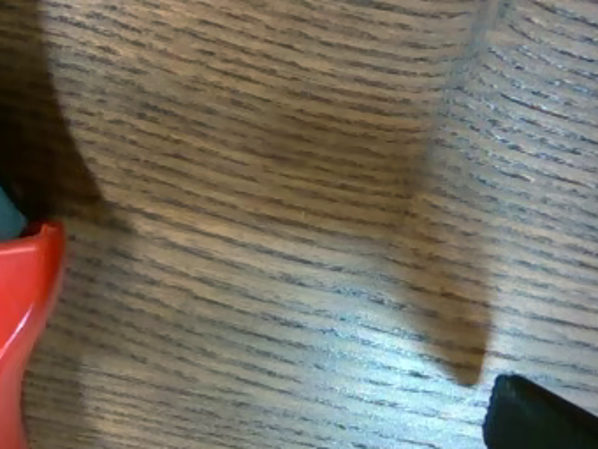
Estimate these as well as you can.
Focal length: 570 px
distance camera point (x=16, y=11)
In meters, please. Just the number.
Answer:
0.075
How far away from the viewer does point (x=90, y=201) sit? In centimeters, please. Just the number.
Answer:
8.8
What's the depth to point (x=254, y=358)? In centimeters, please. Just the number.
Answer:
10.5
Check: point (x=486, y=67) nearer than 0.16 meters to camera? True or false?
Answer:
true
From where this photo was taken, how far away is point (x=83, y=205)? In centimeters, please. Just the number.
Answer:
8.8
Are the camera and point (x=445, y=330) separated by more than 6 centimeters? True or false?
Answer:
true
